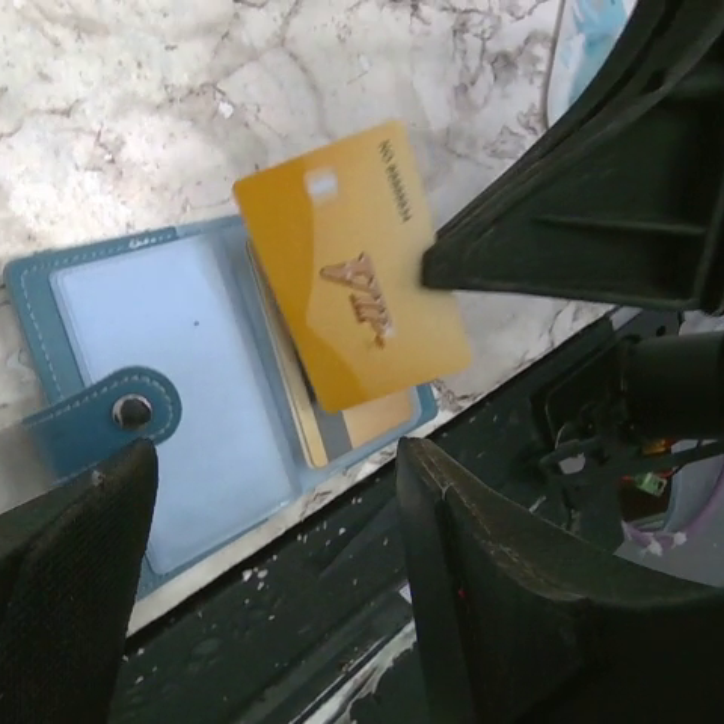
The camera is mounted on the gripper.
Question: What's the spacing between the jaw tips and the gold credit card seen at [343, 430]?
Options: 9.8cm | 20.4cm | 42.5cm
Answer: 9.8cm

